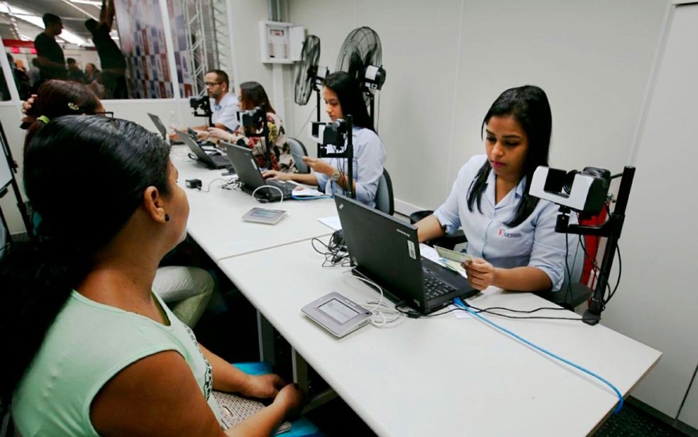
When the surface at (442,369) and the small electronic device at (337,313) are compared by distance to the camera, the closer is the surface at (442,369).
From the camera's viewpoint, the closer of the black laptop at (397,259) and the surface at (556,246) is the black laptop at (397,259).
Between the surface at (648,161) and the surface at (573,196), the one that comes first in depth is the surface at (573,196).
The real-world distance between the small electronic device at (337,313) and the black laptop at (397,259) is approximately 199 mm.
